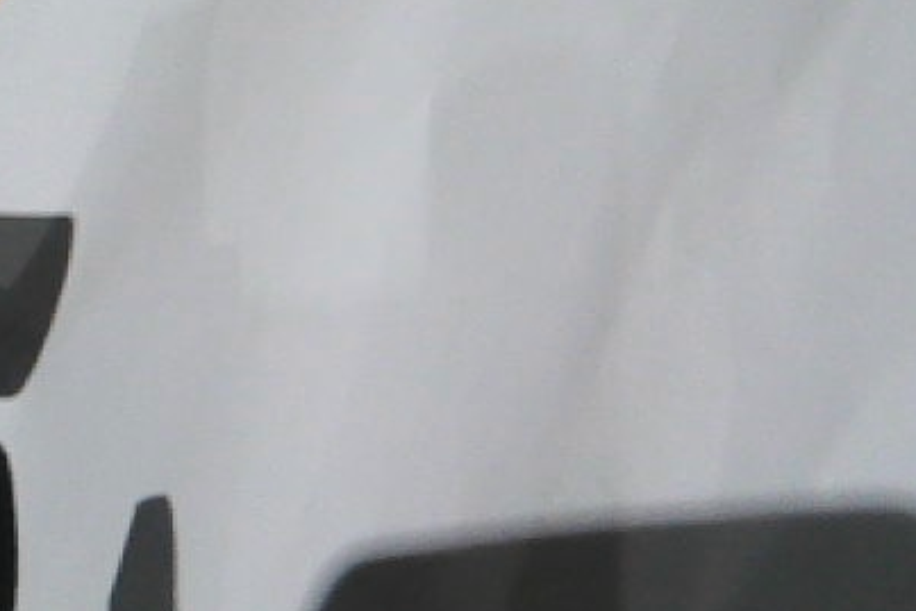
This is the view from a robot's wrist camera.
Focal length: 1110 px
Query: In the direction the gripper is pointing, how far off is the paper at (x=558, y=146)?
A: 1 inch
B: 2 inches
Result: B
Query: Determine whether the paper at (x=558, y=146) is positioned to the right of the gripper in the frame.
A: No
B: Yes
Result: B
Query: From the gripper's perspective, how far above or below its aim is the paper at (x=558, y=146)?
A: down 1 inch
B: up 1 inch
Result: B
